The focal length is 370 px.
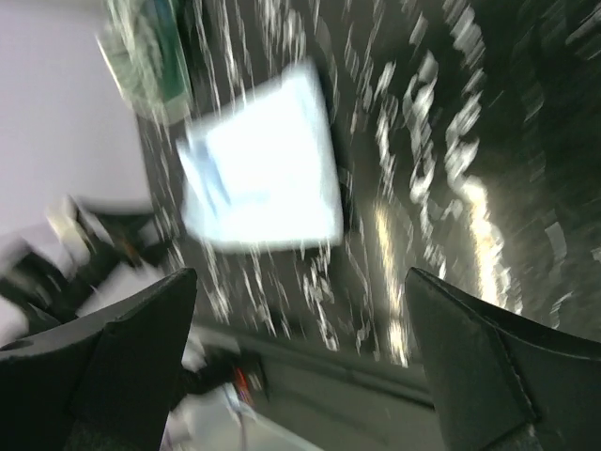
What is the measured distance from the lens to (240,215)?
1.705 feet

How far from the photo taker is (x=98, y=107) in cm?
79.7

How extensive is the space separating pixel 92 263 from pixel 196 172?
0.677 ft

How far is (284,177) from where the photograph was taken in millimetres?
451

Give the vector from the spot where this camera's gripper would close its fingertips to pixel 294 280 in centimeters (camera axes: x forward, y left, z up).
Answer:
(34.6, 1.2, -4.9)

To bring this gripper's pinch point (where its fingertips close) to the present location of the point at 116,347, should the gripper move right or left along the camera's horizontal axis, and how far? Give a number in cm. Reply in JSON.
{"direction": "left", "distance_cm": 4.3}

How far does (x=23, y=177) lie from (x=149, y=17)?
0.399 m

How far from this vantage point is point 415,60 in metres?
0.319

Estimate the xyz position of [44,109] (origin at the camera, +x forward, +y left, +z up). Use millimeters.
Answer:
(732, 523, 242)

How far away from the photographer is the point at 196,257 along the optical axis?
69.5cm

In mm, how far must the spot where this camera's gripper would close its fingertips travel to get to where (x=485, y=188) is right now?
214

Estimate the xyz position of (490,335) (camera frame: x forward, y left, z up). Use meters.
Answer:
(0.082, -0.042, -0.024)

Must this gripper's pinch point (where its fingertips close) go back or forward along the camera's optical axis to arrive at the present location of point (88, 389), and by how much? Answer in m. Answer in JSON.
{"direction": "back", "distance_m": 0.074}

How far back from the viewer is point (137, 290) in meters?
0.832

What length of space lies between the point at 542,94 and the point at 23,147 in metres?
0.846

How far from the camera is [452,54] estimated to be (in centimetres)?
29.5

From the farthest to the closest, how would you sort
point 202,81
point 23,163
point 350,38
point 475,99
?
point 23,163
point 202,81
point 350,38
point 475,99

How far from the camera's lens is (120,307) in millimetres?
102

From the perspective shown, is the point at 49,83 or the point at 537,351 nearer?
the point at 537,351

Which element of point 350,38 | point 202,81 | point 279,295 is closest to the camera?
point 350,38

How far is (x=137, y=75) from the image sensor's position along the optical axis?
0.668m

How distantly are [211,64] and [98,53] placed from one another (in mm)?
431

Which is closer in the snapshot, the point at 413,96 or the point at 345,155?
the point at 413,96

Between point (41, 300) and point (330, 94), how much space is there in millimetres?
441

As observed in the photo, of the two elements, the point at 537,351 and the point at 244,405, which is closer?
the point at 537,351

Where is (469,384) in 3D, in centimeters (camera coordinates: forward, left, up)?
(9.3, -4.2, -4.0)

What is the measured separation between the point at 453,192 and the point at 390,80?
119mm
